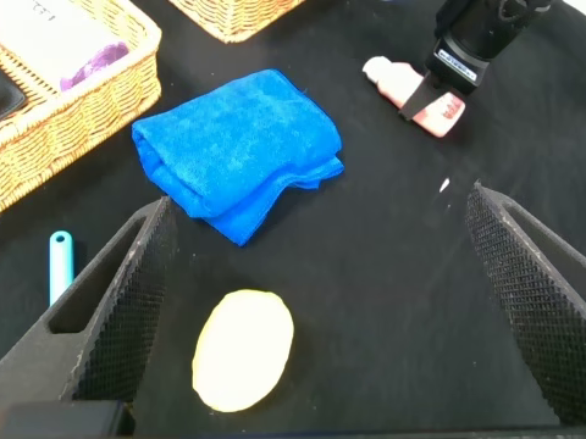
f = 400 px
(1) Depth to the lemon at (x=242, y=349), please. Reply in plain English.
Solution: As far as I can tell, the lemon at (x=242, y=349) is 246 millimeters from the camera.
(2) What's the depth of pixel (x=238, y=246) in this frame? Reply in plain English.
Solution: The distance from the camera to pixel (x=238, y=246) comes out to 318 millimeters.
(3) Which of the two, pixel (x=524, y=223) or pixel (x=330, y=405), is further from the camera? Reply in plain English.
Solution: Between pixel (x=524, y=223) and pixel (x=330, y=405), the object deeper in the scene is pixel (x=330, y=405).
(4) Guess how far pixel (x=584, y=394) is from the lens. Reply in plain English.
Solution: Along the camera's viewing axis, pixel (x=584, y=394) is 76 millimeters out.
